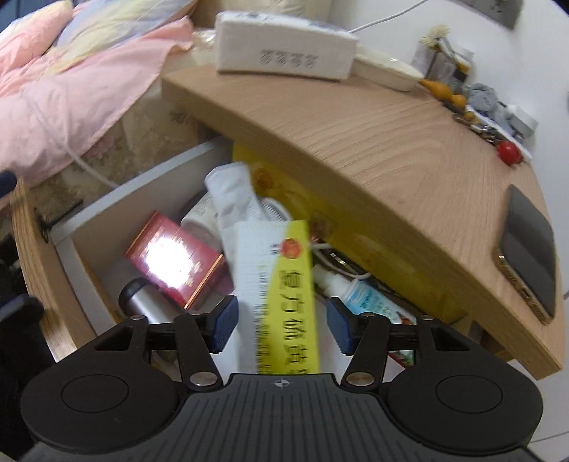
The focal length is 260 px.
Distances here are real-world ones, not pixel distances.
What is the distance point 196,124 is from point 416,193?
8.54 inches

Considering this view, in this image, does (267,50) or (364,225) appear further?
(267,50)

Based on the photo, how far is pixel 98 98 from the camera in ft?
0.777

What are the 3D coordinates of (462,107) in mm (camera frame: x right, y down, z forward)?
(278, -200, 302)

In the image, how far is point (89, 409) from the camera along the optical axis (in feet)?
0.118

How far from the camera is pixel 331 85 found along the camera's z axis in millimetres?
230

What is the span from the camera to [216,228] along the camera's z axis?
23.2 cm

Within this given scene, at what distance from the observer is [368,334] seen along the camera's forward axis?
3.15 inches

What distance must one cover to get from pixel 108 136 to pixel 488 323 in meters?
0.408

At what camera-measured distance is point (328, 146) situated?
0.154 meters

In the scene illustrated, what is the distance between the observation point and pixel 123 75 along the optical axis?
0.257 m

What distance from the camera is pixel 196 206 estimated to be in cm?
24.2

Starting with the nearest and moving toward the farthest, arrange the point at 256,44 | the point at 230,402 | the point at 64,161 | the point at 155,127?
the point at 230,402
the point at 256,44
the point at 64,161
the point at 155,127

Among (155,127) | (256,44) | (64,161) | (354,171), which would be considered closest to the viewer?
(354,171)

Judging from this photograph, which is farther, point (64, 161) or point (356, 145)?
point (64, 161)

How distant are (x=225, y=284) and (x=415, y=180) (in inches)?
7.09

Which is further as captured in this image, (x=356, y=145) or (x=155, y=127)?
(x=155, y=127)

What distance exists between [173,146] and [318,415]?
39.7cm

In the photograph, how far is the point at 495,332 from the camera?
11.6 centimetres

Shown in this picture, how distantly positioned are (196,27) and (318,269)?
1.952 ft

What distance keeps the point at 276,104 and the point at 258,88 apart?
0.032 meters

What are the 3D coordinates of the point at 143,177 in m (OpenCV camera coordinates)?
(-0.125, -0.055, 0.214)

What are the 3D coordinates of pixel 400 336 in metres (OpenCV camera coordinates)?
(0.042, 0.034, 0.082)
